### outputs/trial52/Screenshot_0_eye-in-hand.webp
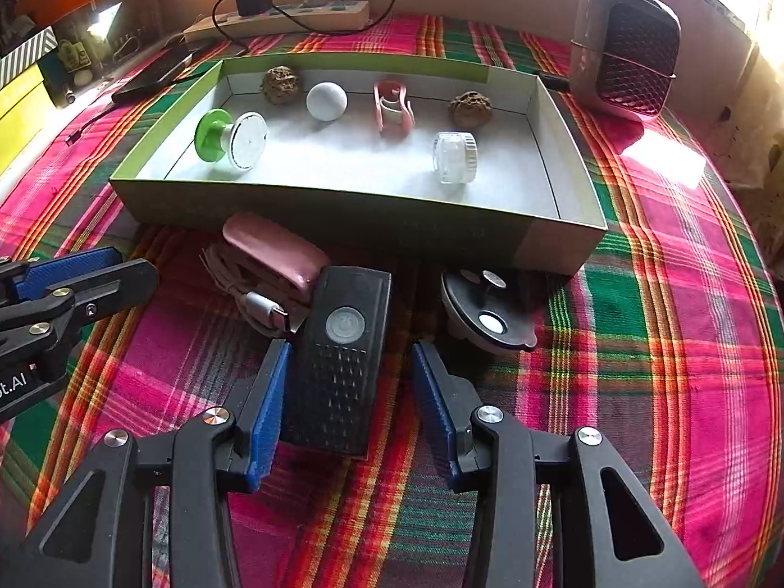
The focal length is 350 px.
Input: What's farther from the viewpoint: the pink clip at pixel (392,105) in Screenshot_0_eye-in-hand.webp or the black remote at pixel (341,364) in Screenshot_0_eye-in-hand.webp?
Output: the pink clip
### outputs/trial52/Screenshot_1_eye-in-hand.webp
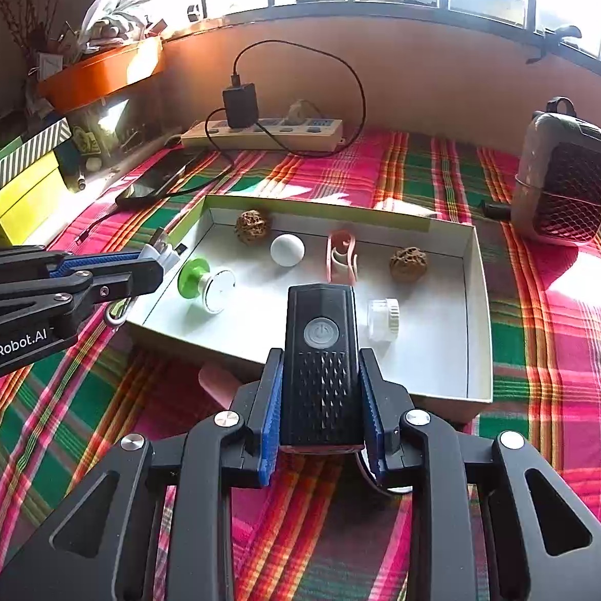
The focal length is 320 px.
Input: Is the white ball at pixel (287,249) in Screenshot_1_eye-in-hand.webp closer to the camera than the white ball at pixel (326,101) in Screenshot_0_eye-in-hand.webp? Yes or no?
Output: no
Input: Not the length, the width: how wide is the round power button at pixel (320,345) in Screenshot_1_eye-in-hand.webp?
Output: 13 mm
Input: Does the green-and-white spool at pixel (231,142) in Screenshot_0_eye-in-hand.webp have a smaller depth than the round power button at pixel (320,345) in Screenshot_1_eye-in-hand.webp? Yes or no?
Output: no
